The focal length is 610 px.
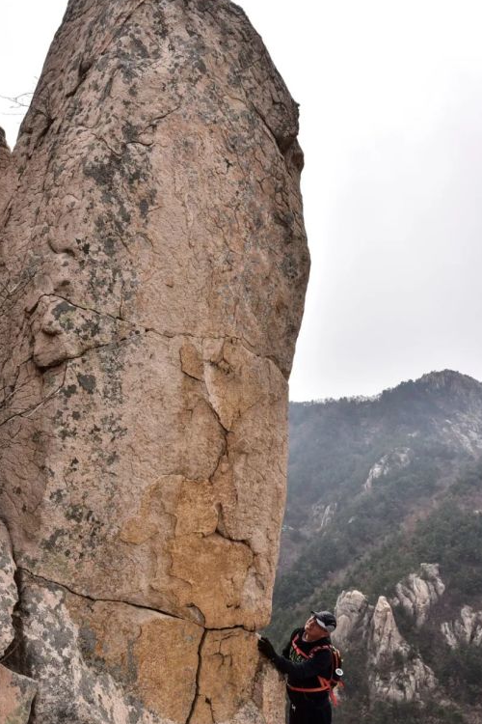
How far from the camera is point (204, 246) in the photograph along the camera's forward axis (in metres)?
4.04

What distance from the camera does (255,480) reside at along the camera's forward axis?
4.15 m

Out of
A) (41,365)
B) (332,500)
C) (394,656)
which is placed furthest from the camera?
(332,500)

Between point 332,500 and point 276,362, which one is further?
point 332,500

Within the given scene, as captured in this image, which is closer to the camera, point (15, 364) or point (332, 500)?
point (15, 364)

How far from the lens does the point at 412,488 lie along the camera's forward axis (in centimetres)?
5036

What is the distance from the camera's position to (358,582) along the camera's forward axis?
117 ft

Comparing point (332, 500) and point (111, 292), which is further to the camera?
point (332, 500)

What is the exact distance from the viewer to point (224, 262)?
13.5ft

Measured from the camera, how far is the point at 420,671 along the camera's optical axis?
2746 cm

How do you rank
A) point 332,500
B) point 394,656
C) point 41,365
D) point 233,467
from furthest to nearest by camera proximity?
point 332,500
point 394,656
point 233,467
point 41,365

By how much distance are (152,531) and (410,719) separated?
2627 cm

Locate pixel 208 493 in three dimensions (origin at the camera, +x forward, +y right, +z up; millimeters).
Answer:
(3833, -207, -835)

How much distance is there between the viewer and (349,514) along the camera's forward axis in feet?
165

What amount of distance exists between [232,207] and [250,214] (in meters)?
0.16

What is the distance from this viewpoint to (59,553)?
10.5ft

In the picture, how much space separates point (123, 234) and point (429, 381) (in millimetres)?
78874

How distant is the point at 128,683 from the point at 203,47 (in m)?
4.17

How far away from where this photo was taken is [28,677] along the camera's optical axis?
2.77m

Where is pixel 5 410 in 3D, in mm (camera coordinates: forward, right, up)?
(3457, -1371, -283)

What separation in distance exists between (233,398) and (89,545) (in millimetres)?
1348

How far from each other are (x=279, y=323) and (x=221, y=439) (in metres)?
1.05

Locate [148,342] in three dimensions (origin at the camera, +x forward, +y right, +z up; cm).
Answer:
(367, -56, 12)
